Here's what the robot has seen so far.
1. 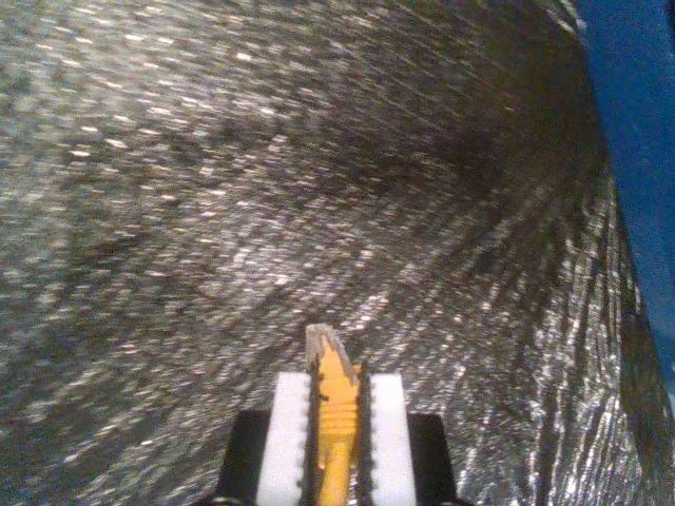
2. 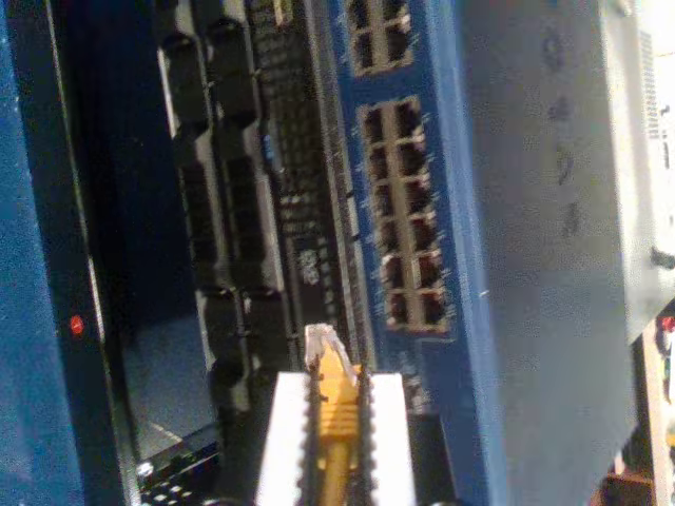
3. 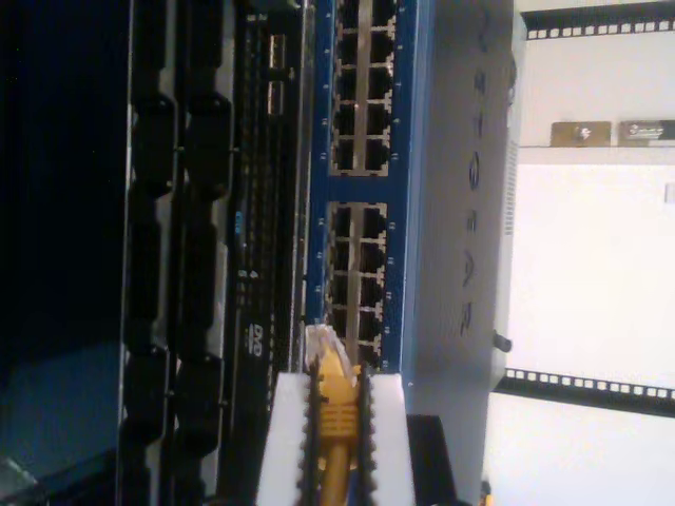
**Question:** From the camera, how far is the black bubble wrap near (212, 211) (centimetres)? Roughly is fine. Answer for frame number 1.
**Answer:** 25 cm

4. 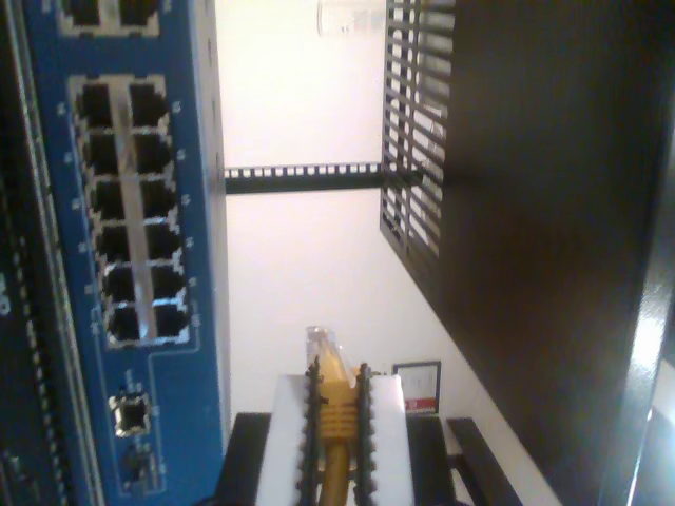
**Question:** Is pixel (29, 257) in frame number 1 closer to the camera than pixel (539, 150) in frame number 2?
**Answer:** yes

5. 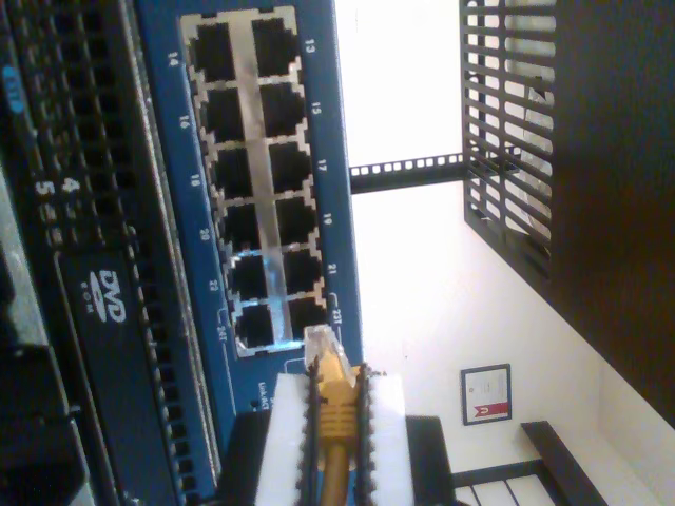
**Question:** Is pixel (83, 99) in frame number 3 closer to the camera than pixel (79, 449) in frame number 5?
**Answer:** no

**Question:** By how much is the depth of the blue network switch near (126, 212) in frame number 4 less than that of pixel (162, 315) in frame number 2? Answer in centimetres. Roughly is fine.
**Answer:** 23 cm

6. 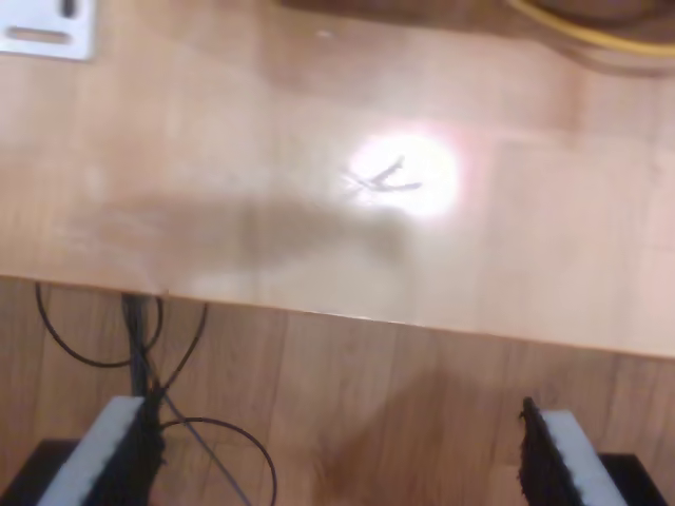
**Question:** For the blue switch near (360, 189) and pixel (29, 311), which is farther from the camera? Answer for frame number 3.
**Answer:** pixel (29, 311)

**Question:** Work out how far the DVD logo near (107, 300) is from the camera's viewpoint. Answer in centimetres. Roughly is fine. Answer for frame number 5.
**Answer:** 15 cm

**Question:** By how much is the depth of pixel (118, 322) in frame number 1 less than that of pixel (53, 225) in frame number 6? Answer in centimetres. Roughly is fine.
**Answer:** 7 cm

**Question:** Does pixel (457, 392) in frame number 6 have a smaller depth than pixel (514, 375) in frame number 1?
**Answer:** no

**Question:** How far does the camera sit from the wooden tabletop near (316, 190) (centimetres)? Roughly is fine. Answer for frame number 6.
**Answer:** 32 cm

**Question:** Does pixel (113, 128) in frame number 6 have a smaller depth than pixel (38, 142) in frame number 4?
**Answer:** no

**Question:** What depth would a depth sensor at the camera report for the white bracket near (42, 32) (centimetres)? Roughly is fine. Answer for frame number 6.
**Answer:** 30 cm

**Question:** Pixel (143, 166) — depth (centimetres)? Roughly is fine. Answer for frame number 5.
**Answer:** 14 cm

